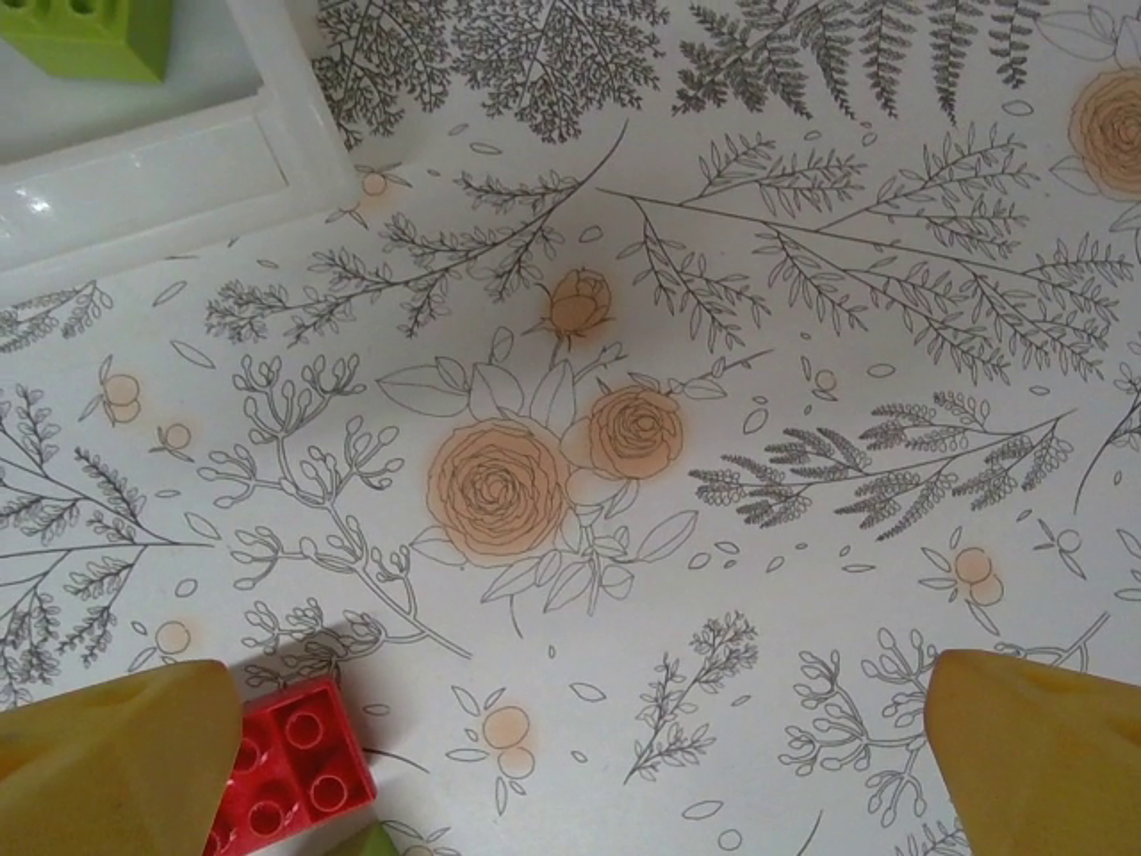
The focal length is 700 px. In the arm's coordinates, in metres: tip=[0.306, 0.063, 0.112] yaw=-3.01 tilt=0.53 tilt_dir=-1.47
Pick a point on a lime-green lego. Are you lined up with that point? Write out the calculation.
Lime-green lego: pixel (93, 40)
Spot straight below the gripper: (575, 590)
Gap right in the image ≈ -0.119 m
Gap up in the image ≈ 0.142 m
Image right, in the arm's axes = (cos(yaw), sin(yaw)) = (cos(-3.01), sin(-3.01)) = (-0.991, -0.131)
Image up, in the arm's axes = (-sin(yaw), cos(yaw)) = (0.131, -0.991)
Move = gap right × image right + gap up × image up = -0.119 × (-0.991, -0.131) + 0.142 × (0.131, -0.991) = (0.137, -0.125) m
Goal = tip + move = (0.306, 0.063) + (0.137, -0.125) = (0.443, -0.062) m
Distance to move = √(0.137² + (-0.125)²) = 0.185 m
Lined up (within 0.02 m)? 0.185 ≥ 0.02, so no
